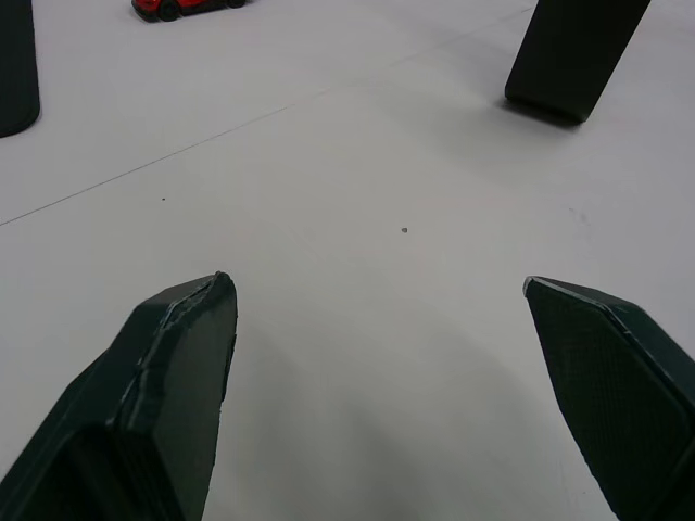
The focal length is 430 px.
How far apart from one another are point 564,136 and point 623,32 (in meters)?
0.063

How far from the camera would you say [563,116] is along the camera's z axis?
270 millimetres

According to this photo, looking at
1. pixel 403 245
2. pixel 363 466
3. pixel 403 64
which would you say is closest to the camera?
pixel 363 466

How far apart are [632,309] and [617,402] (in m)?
0.016

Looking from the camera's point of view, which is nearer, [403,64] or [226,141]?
[226,141]

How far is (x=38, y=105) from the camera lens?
0.262 m

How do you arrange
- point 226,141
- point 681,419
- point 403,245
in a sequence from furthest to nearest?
point 226,141 → point 403,245 → point 681,419

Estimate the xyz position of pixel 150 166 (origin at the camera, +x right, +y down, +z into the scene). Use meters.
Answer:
(-0.104, -0.050, 0.227)

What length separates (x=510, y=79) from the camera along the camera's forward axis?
26.0 cm

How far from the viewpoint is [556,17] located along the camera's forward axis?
0.747ft

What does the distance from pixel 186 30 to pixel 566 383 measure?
380mm

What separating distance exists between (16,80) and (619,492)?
1.214 ft

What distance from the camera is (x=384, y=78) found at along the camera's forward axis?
30.1 cm

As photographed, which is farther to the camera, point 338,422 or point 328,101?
point 328,101

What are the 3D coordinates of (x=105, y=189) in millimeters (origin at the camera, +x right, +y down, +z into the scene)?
(-121, -36, 214)

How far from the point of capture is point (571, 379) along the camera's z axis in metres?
0.082

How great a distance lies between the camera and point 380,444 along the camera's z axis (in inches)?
4.83

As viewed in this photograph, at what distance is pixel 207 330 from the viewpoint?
0.076 meters

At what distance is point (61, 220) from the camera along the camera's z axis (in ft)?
0.649

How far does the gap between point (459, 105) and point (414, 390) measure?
21.5cm

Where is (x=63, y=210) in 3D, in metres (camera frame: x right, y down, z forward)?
(-0.135, -0.024, 0.203)

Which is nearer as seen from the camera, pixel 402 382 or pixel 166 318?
pixel 166 318

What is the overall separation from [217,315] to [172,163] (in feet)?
0.570
